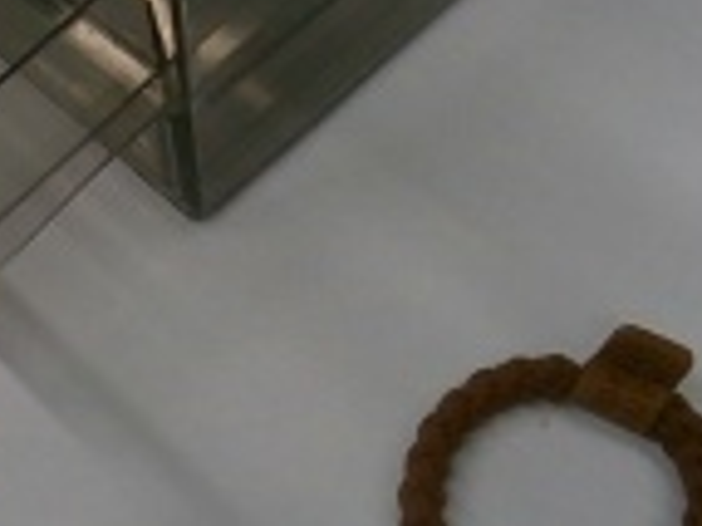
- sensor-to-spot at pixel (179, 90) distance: 0.175 m.
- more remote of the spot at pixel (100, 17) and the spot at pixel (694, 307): The spot at pixel (694, 307).
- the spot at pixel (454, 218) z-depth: 0.217 m.
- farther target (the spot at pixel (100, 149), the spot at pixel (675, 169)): The spot at pixel (675, 169).
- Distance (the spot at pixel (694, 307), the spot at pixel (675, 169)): 0.029 m.
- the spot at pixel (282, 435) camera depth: 0.194 m.
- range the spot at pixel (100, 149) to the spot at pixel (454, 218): 0.075 m.
